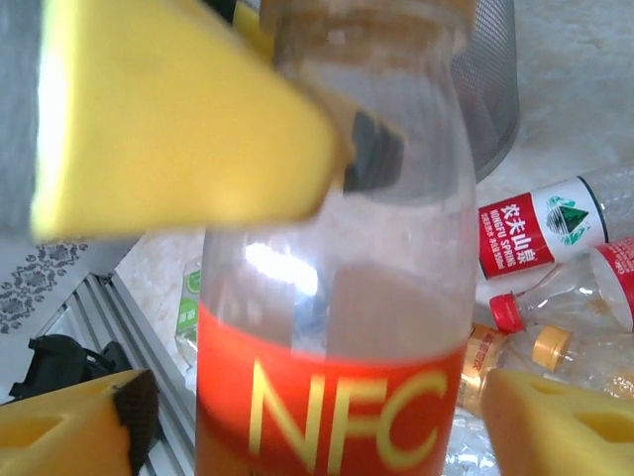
Along the camera's viewing axis, the spot at (334,367) is 6.7 centimetres out.
The z-distance from the camera to the red-labelled bottle seen at (530,228) is 30.1 centimetres.
Of the two, the spot at (183,459) and the spot at (273,347), the farther is the spot at (183,459).
The red-labelled bottle seen at (530,228) and the NFC bottle seen at (337,297) are 28.5 centimetres apart.
The z-distance from the camera to the NFC bottle seen at (337,297) is 6.7 centimetres.
The z-distance from the camera to the spot at (477,193) is 40.7 centimetres.
